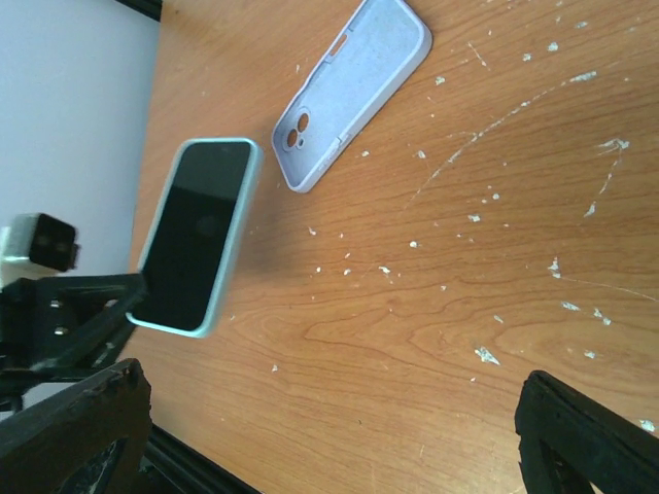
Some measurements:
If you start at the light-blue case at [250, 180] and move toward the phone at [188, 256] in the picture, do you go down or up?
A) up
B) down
B
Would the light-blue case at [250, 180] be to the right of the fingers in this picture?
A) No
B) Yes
A
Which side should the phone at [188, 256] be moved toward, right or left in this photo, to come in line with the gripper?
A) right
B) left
A
